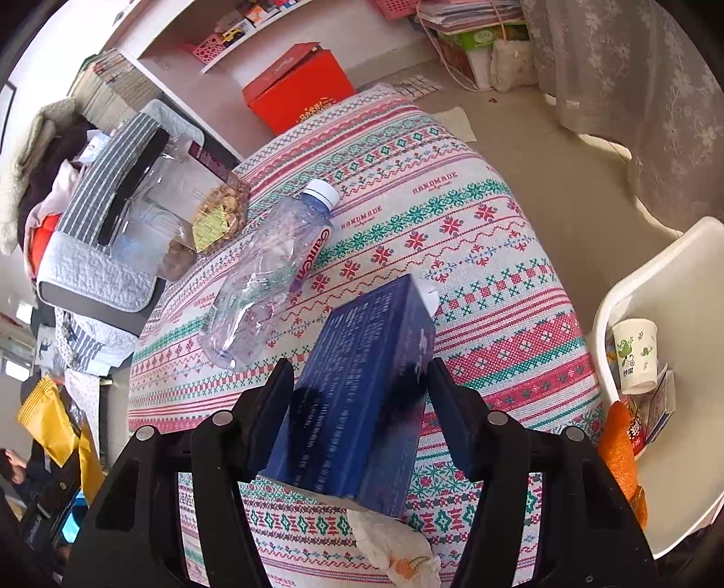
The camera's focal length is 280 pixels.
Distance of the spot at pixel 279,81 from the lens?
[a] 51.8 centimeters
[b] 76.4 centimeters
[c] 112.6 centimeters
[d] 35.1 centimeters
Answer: [a] 51.8 centimeters
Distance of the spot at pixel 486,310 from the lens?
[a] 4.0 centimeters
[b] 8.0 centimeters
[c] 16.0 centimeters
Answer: [c] 16.0 centimeters
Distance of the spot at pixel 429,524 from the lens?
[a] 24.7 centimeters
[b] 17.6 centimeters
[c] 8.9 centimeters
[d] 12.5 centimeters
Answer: [d] 12.5 centimeters
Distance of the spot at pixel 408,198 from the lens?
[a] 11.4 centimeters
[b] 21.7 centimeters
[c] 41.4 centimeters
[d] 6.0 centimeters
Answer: [b] 21.7 centimeters
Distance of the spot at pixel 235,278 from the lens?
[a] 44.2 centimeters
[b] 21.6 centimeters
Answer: [b] 21.6 centimeters
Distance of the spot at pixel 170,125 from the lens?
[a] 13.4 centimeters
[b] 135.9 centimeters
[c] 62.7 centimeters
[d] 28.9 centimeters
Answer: [c] 62.7 centimeters
